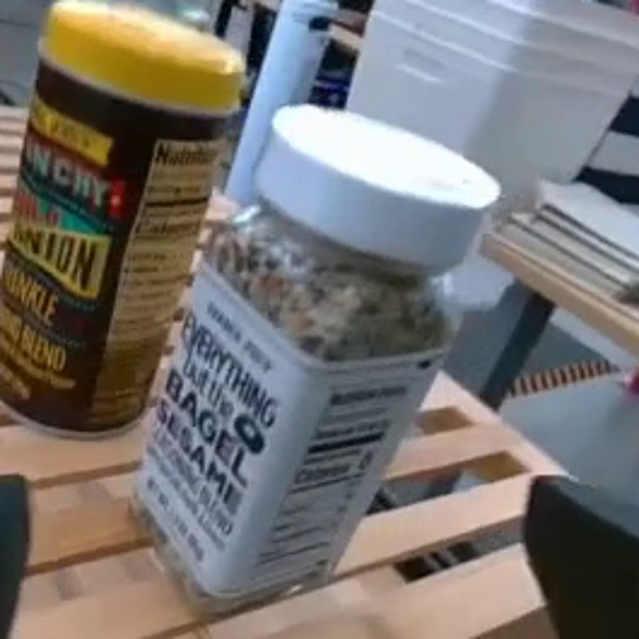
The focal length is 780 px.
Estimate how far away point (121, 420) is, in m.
0.222
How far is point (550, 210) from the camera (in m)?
1.134
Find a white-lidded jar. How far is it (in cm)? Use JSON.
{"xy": [312, 358], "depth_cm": 14.0}
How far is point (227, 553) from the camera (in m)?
0.166
